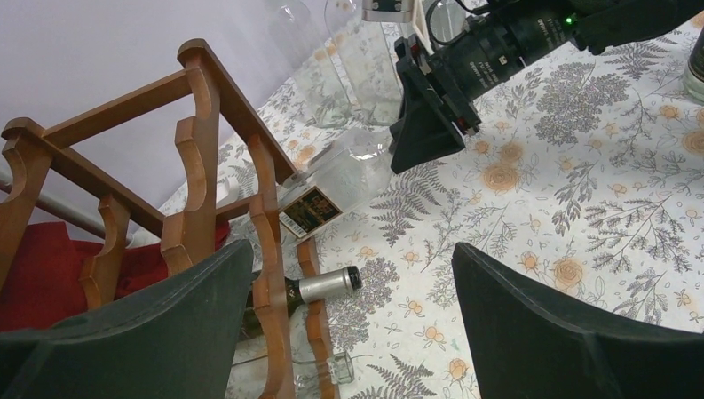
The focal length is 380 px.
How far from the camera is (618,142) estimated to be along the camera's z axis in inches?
17.84

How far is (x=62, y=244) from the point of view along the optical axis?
405 millimetres

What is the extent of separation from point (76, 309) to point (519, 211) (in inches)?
19.60

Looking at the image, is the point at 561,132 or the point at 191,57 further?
the point at 561,132

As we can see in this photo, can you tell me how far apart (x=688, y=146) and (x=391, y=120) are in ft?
1.221

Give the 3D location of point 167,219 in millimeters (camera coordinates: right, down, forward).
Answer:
(-120, 13, 249)

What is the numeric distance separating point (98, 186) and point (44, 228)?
0.079 m

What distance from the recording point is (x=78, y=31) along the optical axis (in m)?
0.498

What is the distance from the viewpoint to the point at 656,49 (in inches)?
19.97

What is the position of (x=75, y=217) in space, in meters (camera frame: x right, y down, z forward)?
(-0.364, 0.023, 0.505)

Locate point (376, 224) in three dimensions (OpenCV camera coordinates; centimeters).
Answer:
(3.3, 3.3, 50.5)

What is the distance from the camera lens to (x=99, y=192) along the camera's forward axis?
0.464m

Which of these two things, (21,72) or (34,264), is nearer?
(34,264)

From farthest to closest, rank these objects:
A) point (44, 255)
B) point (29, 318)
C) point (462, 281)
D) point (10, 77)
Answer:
point (10, 77) > point (44, 255) > point (29, 318) > point (462, 281)

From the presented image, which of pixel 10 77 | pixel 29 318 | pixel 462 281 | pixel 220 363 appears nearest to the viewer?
pixel 220 363

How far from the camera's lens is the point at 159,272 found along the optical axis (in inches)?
21.27

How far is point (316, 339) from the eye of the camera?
403 mm

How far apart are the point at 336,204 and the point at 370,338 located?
0.154 meters

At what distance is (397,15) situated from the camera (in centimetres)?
30.7

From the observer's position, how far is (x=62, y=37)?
0.488 m

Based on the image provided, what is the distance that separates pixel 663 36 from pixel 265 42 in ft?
2.033

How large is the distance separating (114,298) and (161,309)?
462 millimetres

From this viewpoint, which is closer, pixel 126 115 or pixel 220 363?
pixel 220 363
